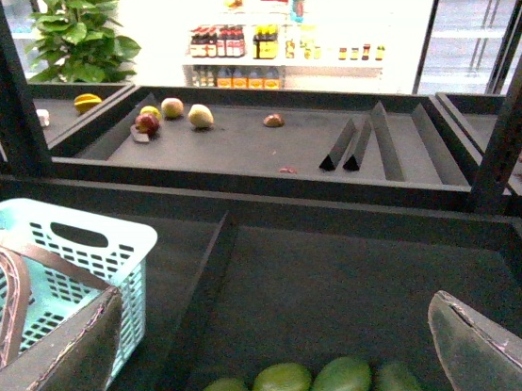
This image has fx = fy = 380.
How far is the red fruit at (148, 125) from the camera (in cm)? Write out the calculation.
Real size ≈ 7.8 cm
Endpoints: (138, 115), (155, 132)
Apparent size = √((155 − 138)² + (132 − 115)²) = 24 px
Depth = focal length × real size / apparent size = 380 × 7.8 / 24 = 123.5 cm
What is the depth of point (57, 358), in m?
0.07
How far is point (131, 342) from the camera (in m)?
0.53
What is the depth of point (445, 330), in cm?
9.4
